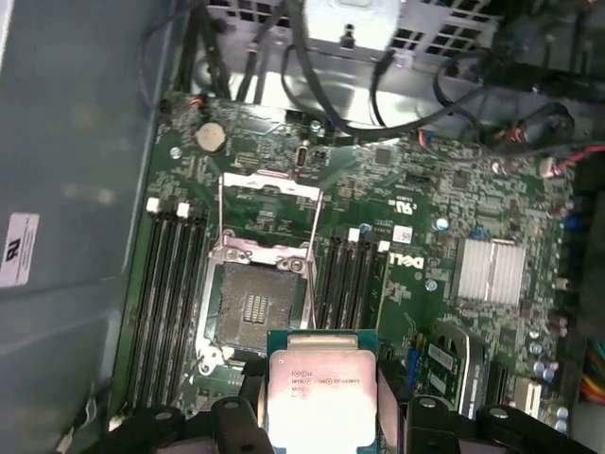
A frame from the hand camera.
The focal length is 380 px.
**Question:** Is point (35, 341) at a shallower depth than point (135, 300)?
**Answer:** Yes

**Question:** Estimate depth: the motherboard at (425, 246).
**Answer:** About 271 mm

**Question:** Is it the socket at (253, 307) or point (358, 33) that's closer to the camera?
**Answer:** Point (358, 33)

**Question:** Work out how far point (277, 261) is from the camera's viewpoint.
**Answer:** About 261 mm

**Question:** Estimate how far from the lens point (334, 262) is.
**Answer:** About 264 mm

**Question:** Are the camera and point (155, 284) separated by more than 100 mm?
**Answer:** Yes

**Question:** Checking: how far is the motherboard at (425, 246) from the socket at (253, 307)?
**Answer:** About 131 mm

